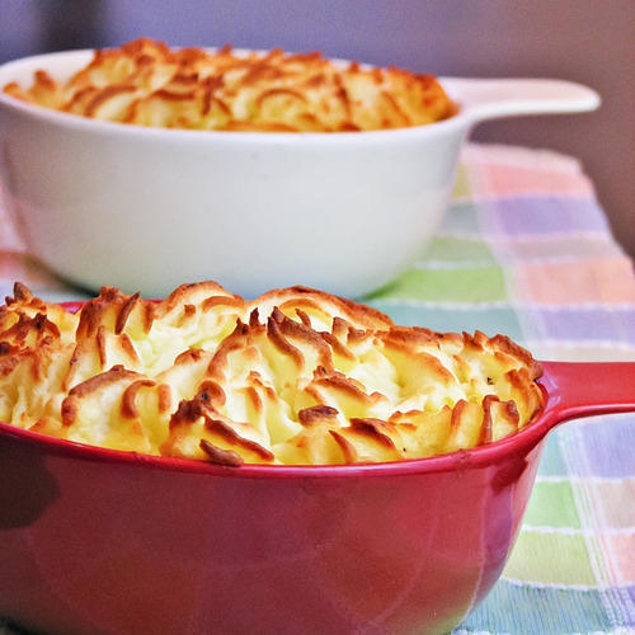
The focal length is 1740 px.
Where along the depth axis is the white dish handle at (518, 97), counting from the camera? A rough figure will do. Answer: 55 centimeters.
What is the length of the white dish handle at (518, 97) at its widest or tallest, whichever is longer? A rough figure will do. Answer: 5 centimeters.
